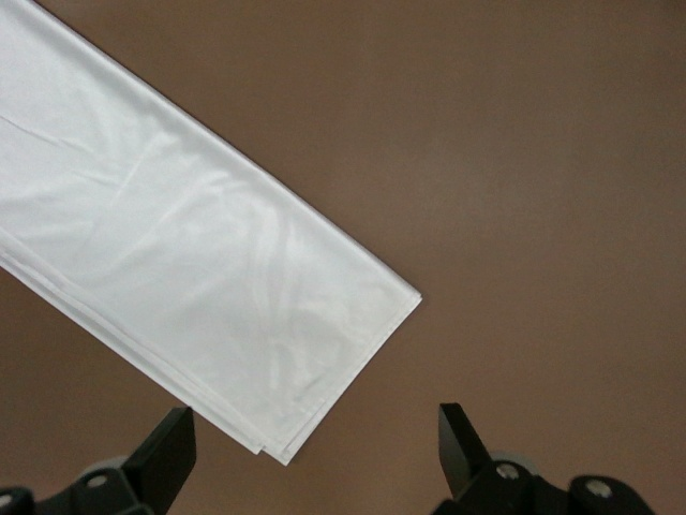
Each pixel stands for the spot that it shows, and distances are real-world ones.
Question: For the log: distance between point (10, 212) and point (485, 415)?
Answer: Roughly 31 in.

Question: Give me the depth of point (647, 187).
Answer: About 23 in from the camera.

Question: Camera distance of point (363, 157)?
Answer: About 24 in from the camera.

Question: i need the depth for point (291, 351)
Answer: About 25 in.

Question: Depth to point (485, 415), please.
Answer: Point (485, 415) sits about 25 in away.

Question: At what distance from the camera does point (10, 212) appear?
Answer: The camera is 25 in from point (10, 212).

Question: How far away from the viewer does point (414, 94) sit?
Answer: 23 in from the camera.

